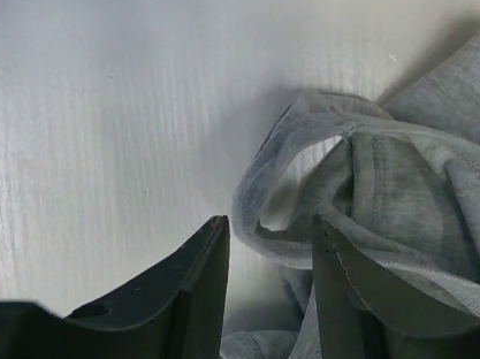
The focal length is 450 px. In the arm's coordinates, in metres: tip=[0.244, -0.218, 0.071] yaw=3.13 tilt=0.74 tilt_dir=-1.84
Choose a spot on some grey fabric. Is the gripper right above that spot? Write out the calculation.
Grey fabric: at (452, 183)
Where the gripper would land: (258, 214)
Gap right in the picture ≈ 0.086 m
Gap up in the picture ≈ 0.006 m
Picture right, in the arm's axes = (cos(yaw), sin(yaw)) = (cos(3.13), sin(3.13)) = (-1.000, 0.012)
Picture up, in the arm's axes = (-sin(yaw), cos(yaw)) = (-0.012, -1.000)
Move = gap right × picture right + gap up × picture up = 0.086 × (-1.000, 0.012) + 0.006 × (-0.012, -1.000) = (-0.086, -0.005) m
New position = tip + move = (0.244, -0.218) + (-0.086, -0.005) = (0.158, -0.223) m
Length of the move = √((-0.086)² + (-0.005)²) = 0.086 m
Lined up (within 0.02 m)? 0.086 ≥ 0.02, so no
